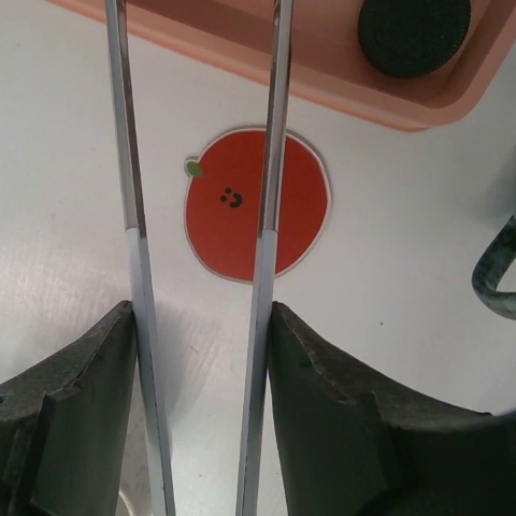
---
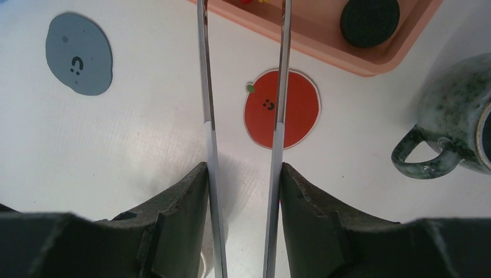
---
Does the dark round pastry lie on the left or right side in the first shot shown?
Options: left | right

right

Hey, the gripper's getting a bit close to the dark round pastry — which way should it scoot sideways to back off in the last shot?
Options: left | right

left

